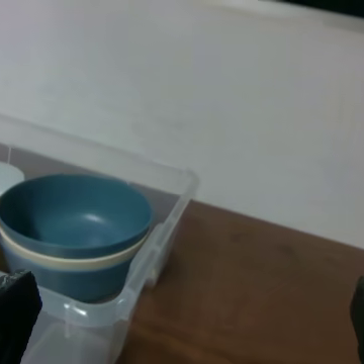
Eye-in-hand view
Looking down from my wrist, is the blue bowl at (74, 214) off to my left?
yes
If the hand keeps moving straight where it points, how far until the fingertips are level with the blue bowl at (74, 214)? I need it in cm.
31
